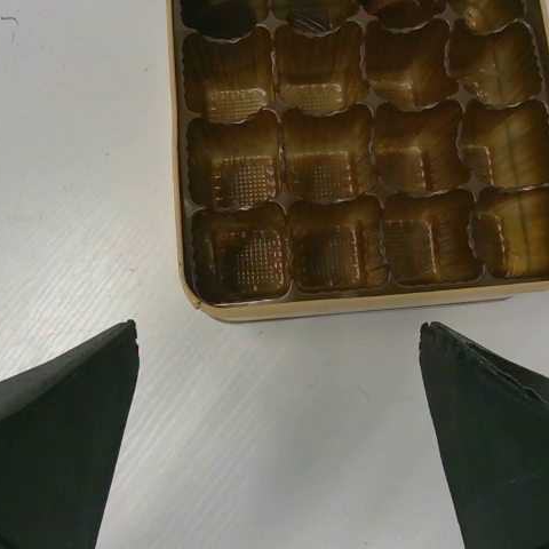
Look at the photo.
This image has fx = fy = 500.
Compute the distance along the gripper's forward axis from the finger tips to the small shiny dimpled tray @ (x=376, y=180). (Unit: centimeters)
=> roughly 9.3 cm
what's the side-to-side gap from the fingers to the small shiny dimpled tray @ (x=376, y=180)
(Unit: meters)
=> 0.044 m right
